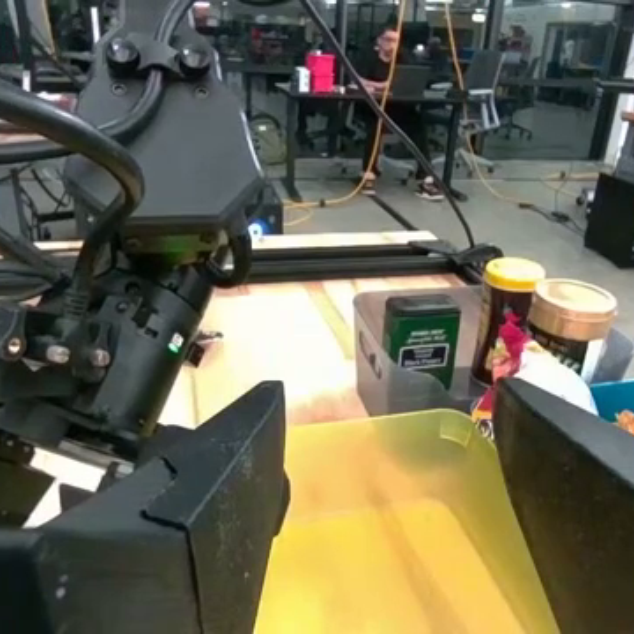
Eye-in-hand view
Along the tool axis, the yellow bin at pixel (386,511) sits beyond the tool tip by 20.9cm.
